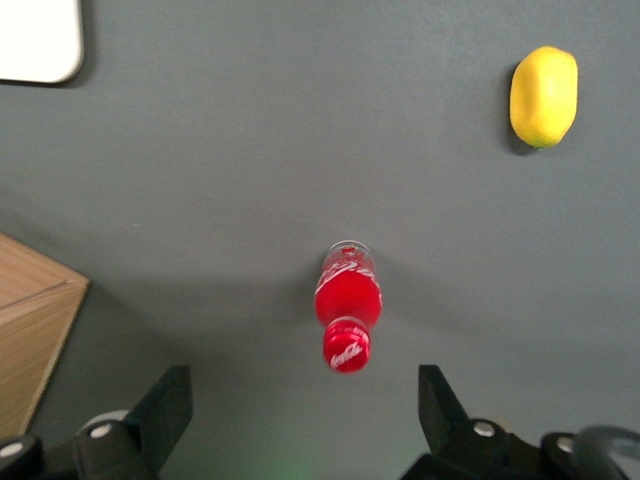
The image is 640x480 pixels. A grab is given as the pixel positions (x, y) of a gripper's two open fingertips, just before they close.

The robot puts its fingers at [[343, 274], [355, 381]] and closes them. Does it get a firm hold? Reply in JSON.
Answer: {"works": true}

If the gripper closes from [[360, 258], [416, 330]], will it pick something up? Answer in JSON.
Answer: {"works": false, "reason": "misses"}

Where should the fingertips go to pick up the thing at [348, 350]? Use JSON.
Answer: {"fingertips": [[306, 331], [386, 328]]}

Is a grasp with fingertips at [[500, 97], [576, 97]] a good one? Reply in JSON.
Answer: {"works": true}

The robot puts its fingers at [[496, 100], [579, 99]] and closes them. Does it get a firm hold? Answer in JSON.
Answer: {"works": true}

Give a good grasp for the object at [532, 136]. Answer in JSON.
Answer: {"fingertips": [[496, 99], [579, 101]]}

